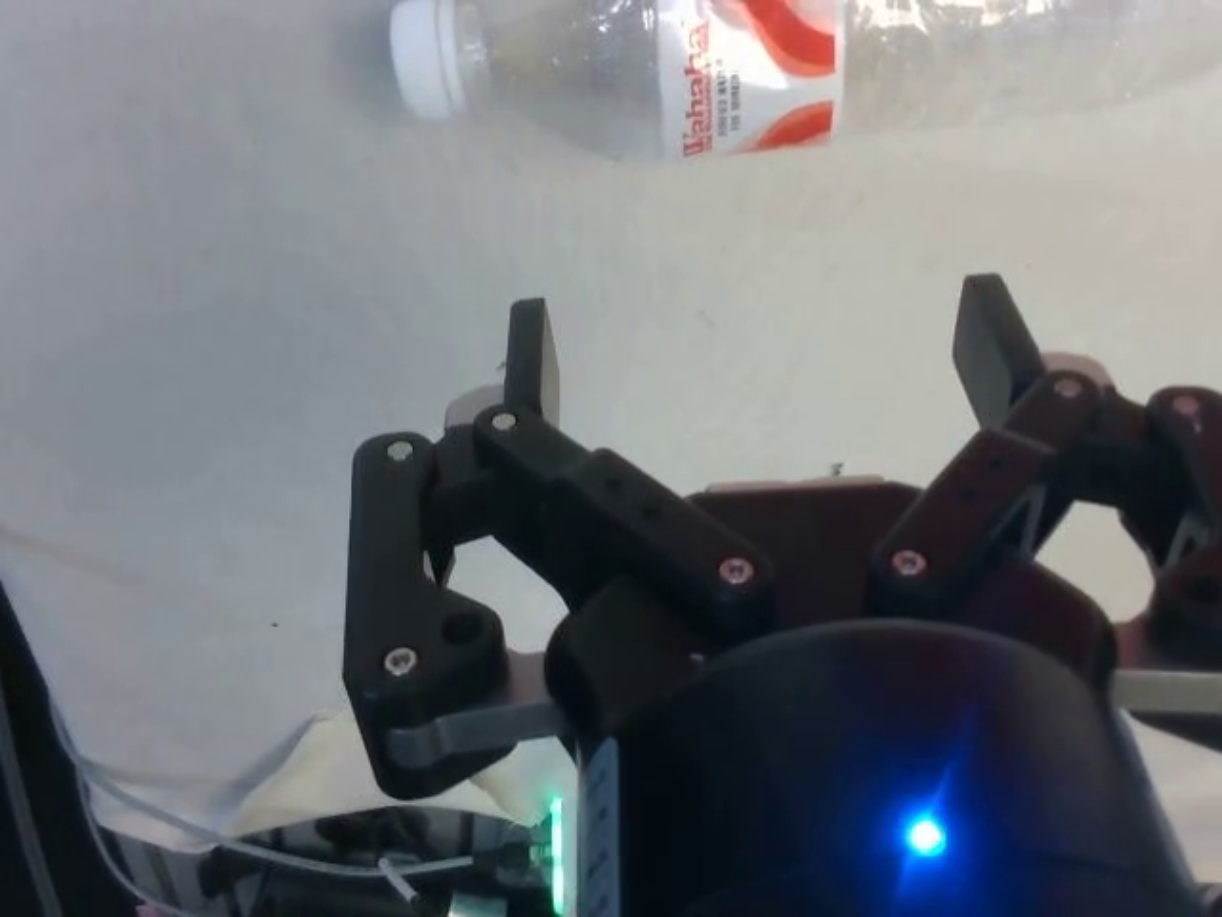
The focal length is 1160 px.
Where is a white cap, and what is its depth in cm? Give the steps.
Location: (430, 94)
Endpoints: (395, 63), (459, 56)
Size in pixels = √((459 − 395)² + (63 − 56)²) = 64 px
Real size ≈ 1.8 cm
Depth = focal length × real size ÷ size in pixels = 1160 × 1.8 ÷ 64 = 32.6 cm
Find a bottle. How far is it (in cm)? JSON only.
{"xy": [634, 77], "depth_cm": 31.1}
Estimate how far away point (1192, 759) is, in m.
0.72
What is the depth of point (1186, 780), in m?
0.74
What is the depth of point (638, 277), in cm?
43.3
